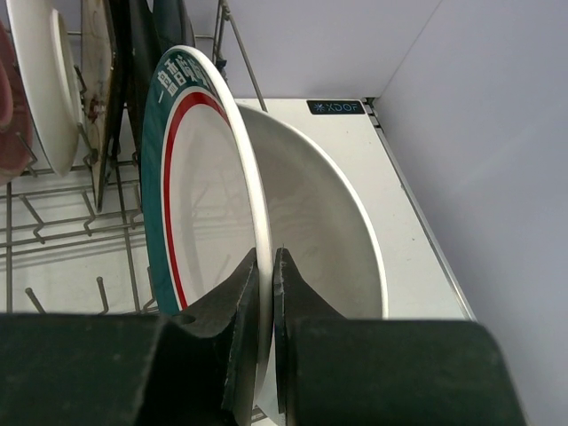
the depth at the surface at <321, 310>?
Along the camera's viewing axis, the surface at <321, 310> is 0.082 m out.
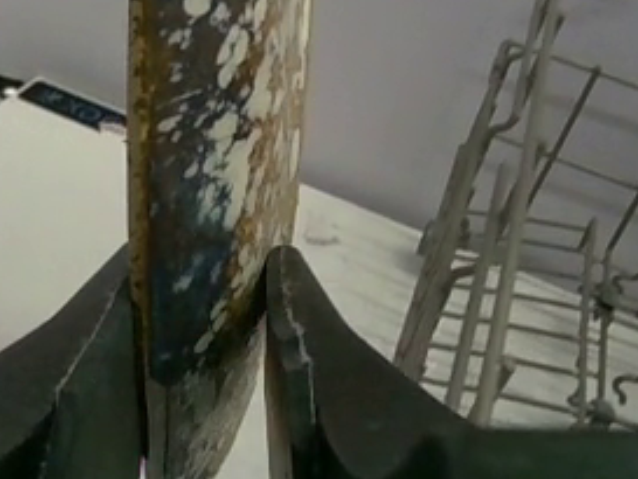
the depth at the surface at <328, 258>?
Along the camera's viewing axis, the surface at <328, 258> is 0.635 m out.
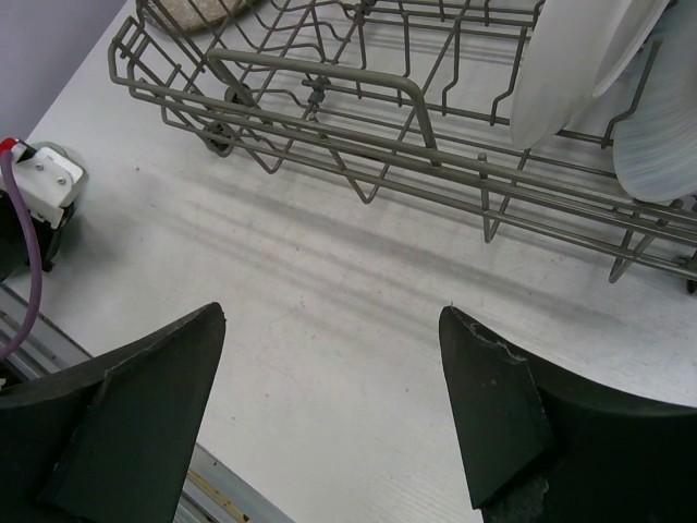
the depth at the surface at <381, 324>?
Along the camera's viewing axis, the surface at <381, 324> is 0.370 m out.
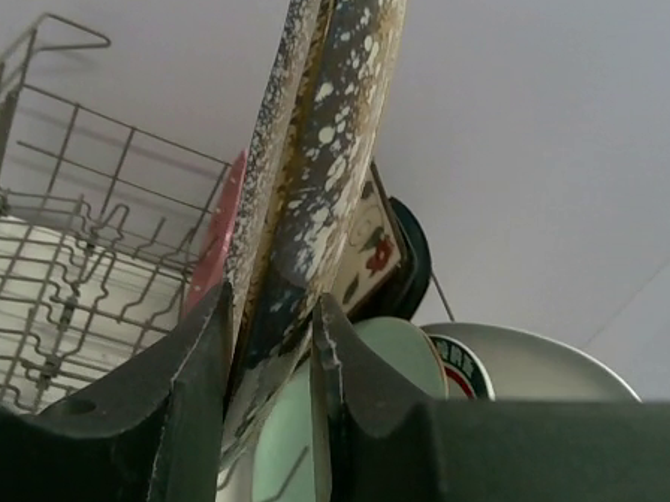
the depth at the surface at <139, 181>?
Along the camera's viewing axis, the surface at <139, 181> is 0.653 m out.
